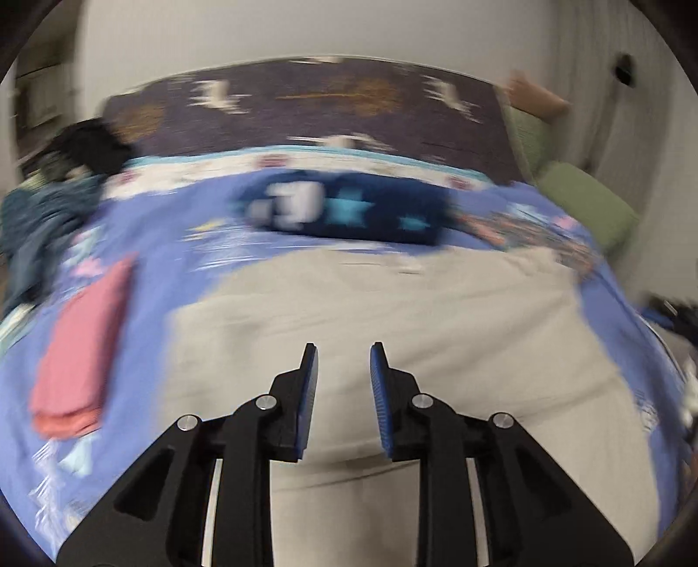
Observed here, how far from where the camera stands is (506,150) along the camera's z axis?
931 millimetres

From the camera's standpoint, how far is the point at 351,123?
2.747 feet

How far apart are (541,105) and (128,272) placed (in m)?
1.752

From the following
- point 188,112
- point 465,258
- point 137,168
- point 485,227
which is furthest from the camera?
point 188,112

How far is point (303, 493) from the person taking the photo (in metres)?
0.124

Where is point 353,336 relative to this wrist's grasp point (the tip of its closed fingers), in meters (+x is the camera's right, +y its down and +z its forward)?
(0.007, 0.009, 0.086)

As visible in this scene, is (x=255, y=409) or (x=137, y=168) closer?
(x=255, y=409)

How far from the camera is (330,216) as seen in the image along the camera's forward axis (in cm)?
37.9

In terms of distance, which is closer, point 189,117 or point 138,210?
point 138,210

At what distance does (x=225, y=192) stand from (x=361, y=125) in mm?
569

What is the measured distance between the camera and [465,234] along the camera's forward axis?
39.7 cm

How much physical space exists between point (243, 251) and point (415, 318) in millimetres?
225

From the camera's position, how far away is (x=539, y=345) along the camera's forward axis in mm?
216

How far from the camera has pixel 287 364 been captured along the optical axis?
192mm

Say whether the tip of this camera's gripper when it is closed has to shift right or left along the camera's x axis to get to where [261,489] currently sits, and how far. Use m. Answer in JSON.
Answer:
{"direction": "left", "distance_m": 0.020}

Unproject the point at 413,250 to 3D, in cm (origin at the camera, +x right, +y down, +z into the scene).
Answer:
(8.9, -4.3, 34.5)

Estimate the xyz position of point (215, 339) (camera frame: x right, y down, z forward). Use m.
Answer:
(-0.107, 0.047, 0.200)

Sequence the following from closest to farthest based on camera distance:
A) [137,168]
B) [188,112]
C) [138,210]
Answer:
1. [138,210]
2. [137,168]
3. [188,112]

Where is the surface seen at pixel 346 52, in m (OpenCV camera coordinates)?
(0.005, -0.990, 0.833)

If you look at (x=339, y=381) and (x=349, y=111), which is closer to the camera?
(x=339, y=381)

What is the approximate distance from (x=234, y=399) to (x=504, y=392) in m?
0.211

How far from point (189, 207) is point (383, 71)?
0.940 m

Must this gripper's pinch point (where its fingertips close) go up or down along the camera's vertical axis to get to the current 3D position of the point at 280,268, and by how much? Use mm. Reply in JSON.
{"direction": "up", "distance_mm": 51}

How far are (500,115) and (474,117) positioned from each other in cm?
17.8

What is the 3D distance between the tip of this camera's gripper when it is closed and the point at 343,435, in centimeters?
6.9

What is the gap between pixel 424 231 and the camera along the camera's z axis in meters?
0.344

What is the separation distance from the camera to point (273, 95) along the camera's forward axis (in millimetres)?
810
